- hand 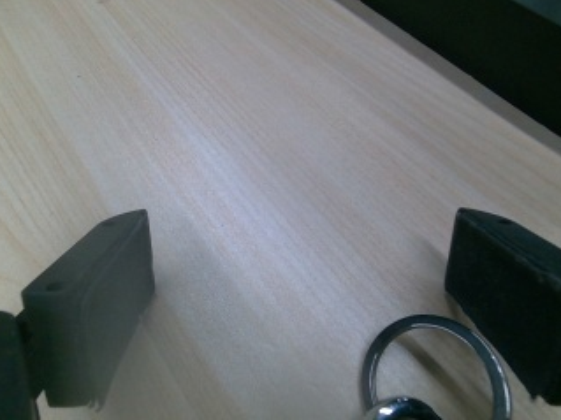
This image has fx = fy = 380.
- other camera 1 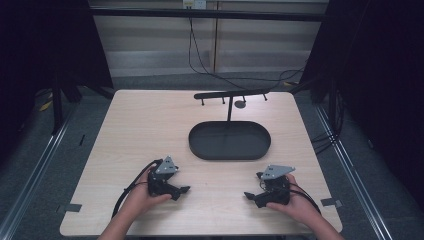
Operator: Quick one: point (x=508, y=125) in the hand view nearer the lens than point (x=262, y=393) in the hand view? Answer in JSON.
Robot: {"estimate": false}
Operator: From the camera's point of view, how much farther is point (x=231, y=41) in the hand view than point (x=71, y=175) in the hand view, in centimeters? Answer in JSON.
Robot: {"estimate_cm": 3.2}
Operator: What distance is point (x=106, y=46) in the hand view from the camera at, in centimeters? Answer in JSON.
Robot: {"estimate_cm": 14.6}
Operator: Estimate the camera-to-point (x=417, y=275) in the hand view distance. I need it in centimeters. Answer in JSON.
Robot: {"estimate_cm": 10.4}
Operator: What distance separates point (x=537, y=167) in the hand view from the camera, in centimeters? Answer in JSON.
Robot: {"estimate_cm": 12.2}
